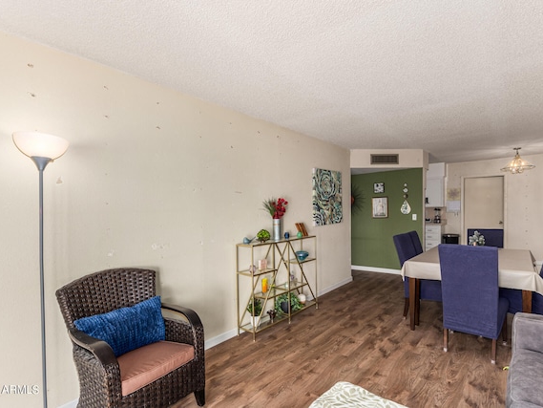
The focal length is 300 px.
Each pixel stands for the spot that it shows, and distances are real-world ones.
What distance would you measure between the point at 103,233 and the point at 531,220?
764 centimetres

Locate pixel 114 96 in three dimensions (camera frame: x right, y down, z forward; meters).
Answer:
(-1.20, -0.82, 2.35)

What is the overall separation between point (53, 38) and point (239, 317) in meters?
2.79

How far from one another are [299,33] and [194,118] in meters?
1.41

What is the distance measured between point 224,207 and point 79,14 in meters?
1.91

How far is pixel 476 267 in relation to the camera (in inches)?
98.4

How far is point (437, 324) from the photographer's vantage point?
3.41m

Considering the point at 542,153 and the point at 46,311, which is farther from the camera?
the point at 542,153

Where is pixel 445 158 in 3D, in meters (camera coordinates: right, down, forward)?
(3.73, -0.98, 6.41)

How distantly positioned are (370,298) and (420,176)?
2638 millimetres

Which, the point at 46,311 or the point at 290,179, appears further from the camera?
the point at 290,179

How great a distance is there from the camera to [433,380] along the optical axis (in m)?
2.30

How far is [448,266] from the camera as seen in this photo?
8.65 ft

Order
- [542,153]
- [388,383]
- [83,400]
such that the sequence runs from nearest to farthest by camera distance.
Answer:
1. [83,400]
2. [388,383]
3. [542,153]

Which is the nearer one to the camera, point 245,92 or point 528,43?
point 528,43

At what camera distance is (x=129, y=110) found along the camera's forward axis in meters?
2.43

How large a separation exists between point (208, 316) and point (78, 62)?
7.75 feet

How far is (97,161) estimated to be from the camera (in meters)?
2.24

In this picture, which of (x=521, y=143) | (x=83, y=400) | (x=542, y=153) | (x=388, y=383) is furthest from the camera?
(x=542, y=153)

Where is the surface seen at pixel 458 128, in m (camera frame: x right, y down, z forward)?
(2.50, -1.01, 3.98)

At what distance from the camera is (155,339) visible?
6.95 feet

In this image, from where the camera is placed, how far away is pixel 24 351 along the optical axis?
1.89m

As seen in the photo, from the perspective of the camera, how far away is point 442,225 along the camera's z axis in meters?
6.88
